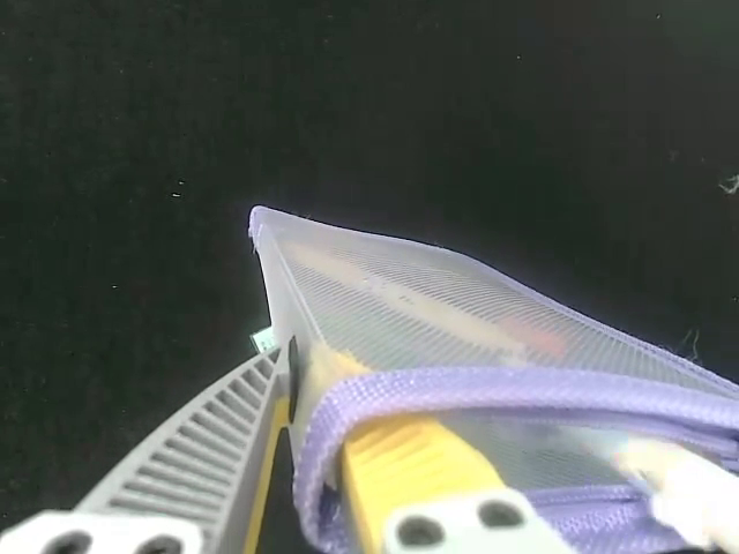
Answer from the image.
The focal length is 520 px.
- I'm trying to tell which is farther from the camera, the point at (635, 23) or the point at (320, 525).
A: the point at (320, 525)
B: the point at (635, 23)
- B
- Find the distance between the point at (45, 256) and the point at (635, 23).
A: 43.2 centimeters
B: 27.2 centimeters
C: 17.1 centimeters
D: 68.6 centimeters
- A
- Looking at this photo, what's the depth of the point at (45, 256)?
A: 14.5 centimeters
B: 28.6 centimeters
- B
- How far off is the point at (90, 58) from whoever took this picture?
A: 30.5 centimeters
B: 43.0 centimeters
- A
